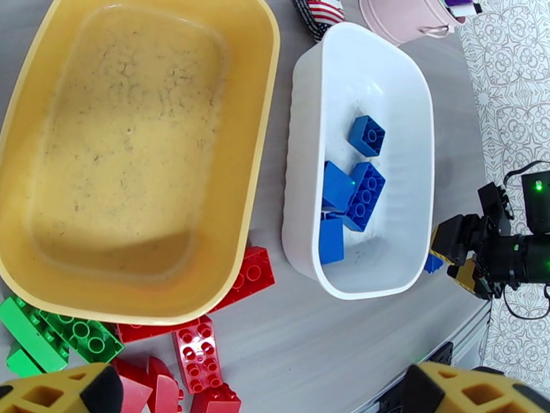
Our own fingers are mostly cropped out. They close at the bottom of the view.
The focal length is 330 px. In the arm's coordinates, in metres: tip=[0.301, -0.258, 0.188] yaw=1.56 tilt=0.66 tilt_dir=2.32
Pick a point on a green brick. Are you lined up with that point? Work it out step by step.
Green brick: pixel (36, 336)
Spot straight below the gripper: (151, 296)
Offset right in the picture ≈ -0.086 m
Offset up in the picture ≈ -0.027 m
Picture right, in the arm's axes = (cos(yaw), sin(yaw)) = (cos(1.56), sin(1.56)) = (0.011, 1.000)
Picture up, in the arm's axes = (-sin(yaw), cos(yaw)) = (-1.000, 0.011)
Move = offset right * picture right + offset up * picture up = -0.086 * (0.011, 1.000) + (-0.027) * (-1.000, 0.011) = (0.026, -0.086) m
Target = tip + move = (0.301, -0.258) + (0.026, -0.086) = (0.327, -0.344) m
Distance to move = sqrt(0.026^2 + (-0.086)^2) = 0.090 m
Lined up (within 0.02 m)? 0.090 >= 0.02, so no
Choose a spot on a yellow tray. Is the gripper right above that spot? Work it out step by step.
Yellow tray: pixel (124, 185)
Spot straight below the gripper: (151, 296)
Offset right in the picture ≈ -0.013 m
Offset up in the picture ≈ 0.076 m
Picture right, in the arm's axes = (cos(yaw), sin(yaw)) = (cos(1.56), sin(1.56)) = (0.011, 1.000)
Picture up, in the arm's axes = (-sin(yaw), cos(yaw)) = (-1.000, 0.011)
Move = offset right * picture right + offset up * picture up = -0.013 * (0.011, 1.000) + 0.076 * (-1.000, 0.011) = (-0.076, -0.012) m
Target = tip + move = (0.301, -0.258) + (-0.076, -0.012) = (0.225, -0.270) m
Distance to move = sqrt((-0.076)^2 + (-0.012)^2) = 0.077 m
Lined up (within 0.02 m)? 0.077 >= 0.02, so no
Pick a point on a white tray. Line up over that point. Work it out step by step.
White tray: pixel (354, 73)
Spot straight below the gripper: (151, 296)
Offset right in the picture ≈ 0.215 m
Offset up in the picture ≈ 0.211 m
Picture right, in the arm's axes = (cos(yaw), sin(yaw)) = (cos(1.56), sin(1.56)) = (0.011, 1.000)
Picture up, in the arm's axes = (-sin(yaw), cos(yaw)) = (-1.000, 0.011)
Move = offset right * picture right + offset up * picture up = 0.215 * (0.011, 1.000) + 0.211 * (-1.000, 0.011) = (-0.209, 0.217) m
Target = tip + move = (0.301, -0.258) + (-0.209, 0.217) = (0.092, -0.041) m
Distance to move = sqrt((-0.209)^2 + 0.217^2) = 0.301 m
Already lined up (within 0.02 m)? 0.301 >= 0.02, so no
